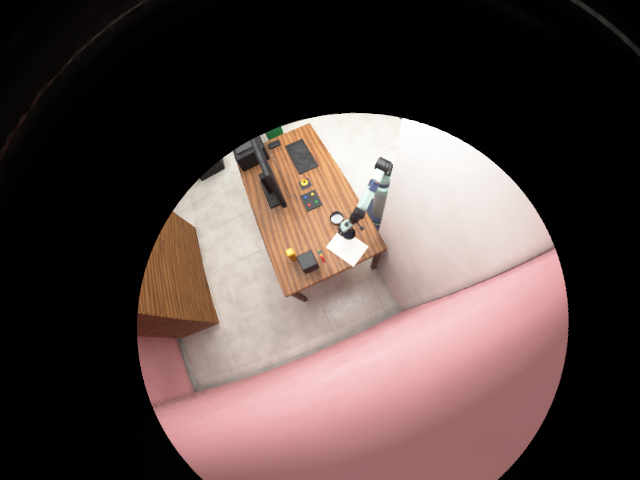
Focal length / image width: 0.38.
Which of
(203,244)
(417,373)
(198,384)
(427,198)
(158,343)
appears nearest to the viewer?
(417,373)

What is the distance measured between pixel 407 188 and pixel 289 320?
2.005m

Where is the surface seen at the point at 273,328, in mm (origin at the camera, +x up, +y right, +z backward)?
(-990, -520, -2582)

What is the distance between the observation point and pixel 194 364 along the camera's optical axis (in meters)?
2.521

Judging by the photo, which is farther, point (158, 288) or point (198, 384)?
point (198, 384)

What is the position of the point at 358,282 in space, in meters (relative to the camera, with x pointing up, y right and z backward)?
(-0.467, 0.423, -2.640)

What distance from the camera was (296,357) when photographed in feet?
7.857

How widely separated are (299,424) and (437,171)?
0.884m

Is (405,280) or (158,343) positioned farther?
(158,343)

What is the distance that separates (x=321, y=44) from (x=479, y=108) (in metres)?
0.019

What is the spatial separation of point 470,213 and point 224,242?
2905mm

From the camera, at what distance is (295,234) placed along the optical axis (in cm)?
210.1

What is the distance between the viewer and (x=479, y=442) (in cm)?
8.6

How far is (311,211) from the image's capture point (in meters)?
2.156

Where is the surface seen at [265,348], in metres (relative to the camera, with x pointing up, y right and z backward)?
(-1.216, -0.611, -2.512)

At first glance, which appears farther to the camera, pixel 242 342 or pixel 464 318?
pixel 242 342

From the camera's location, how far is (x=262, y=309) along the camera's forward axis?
8.767 feet

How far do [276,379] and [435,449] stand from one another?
3.765 ft

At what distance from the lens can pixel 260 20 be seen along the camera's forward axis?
0.029 metres

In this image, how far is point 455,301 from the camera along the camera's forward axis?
0.788m

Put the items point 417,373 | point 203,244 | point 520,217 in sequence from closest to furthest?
point 417,373 → point 520,217 → point 203,244

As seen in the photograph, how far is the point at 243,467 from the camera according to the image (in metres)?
0.168

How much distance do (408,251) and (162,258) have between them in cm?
219.2
